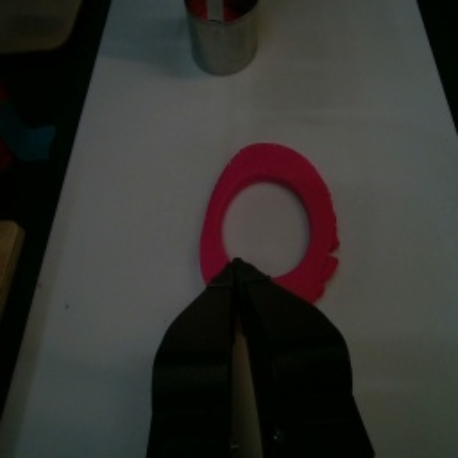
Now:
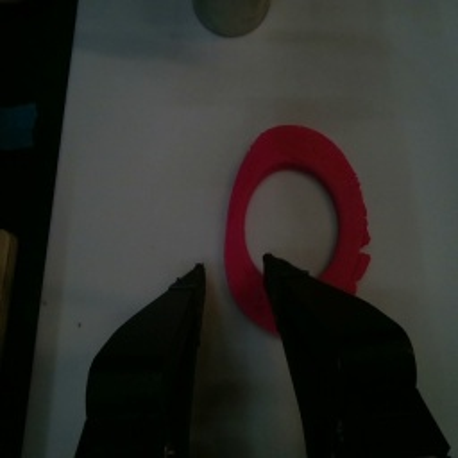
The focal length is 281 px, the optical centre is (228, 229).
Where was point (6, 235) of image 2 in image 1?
[15, 226]
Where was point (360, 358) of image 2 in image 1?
on the gripper
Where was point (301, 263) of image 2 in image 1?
[269, 267]
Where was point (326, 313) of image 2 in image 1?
on the gripper
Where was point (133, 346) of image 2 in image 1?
on the gripper
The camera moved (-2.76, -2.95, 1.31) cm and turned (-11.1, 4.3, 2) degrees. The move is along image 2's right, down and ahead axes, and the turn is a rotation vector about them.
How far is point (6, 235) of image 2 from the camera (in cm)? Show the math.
Same point in image 1: (15, 226)
Lens distortion: small
Without the rotation = (15, 226) rotated by (11.1, -4.3, -2) degrees = (-26, 177)
Shift in y = 177 − 235 = -58 px
Pixels from centre = 177 − 229 = -52 px
Depth = (focal length × move down − pixels from centre × move ahead) / shift = (281 × (-2.95) − (-52) × 1.31) / (-58) = (-828.95 − (-68.12)) / (-58) = -760.83 / (-58) = 13.1 cm
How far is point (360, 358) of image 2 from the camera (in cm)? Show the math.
Same point in image 1: it moves with the camera, so can't triangulate
Estimated depth ≈ 7.2 cm
